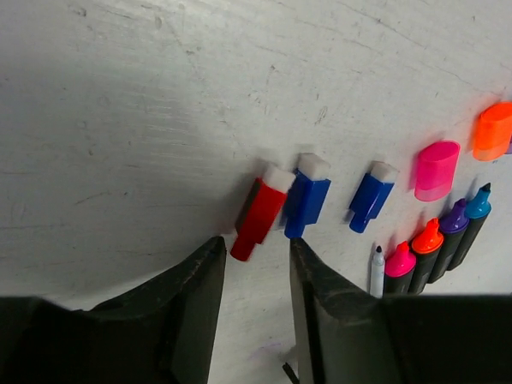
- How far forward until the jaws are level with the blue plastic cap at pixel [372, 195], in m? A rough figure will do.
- 0.04 metres.
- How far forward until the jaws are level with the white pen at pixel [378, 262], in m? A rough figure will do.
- 0.04 metres.
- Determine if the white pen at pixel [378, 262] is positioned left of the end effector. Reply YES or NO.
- NO.
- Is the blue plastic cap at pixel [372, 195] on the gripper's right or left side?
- Right.
